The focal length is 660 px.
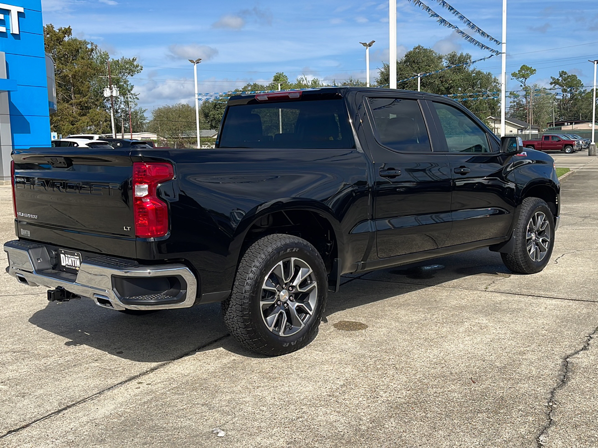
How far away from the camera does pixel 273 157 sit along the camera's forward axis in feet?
14.9

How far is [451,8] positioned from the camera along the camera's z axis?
64.9 feet

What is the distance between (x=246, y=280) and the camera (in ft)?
14.1

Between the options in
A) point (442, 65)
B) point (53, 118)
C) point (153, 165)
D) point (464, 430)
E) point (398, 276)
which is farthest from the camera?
point (442, 65)

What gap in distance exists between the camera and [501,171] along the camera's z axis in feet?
21.2

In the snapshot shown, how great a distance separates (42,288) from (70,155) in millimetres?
2879

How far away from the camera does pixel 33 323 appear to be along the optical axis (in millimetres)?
5621

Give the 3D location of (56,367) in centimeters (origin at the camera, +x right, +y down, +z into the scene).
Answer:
(-162, 97, 453)

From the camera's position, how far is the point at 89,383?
166 inches

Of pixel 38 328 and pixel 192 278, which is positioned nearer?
pixel 192 278

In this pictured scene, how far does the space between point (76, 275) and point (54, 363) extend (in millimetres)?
671

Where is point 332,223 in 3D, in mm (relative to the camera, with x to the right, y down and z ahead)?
(245, -2, 4849)

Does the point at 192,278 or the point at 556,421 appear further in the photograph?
the point at 192,278

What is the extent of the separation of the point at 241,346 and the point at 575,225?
26.9 feet

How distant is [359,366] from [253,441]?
47.8 inches

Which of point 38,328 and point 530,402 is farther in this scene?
point 38,328

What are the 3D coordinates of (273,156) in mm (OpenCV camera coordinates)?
(-172, -469, 4557)

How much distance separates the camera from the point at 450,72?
65.9 meters

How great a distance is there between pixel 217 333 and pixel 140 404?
4.68 ft

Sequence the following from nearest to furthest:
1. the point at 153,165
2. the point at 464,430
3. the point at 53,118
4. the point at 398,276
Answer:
the point at 464,430, the point at 153,165, the point at 398,276, the point at 53,118

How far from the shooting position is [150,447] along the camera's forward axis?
331cm

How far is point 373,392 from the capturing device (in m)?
3.90

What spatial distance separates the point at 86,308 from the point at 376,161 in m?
2.99
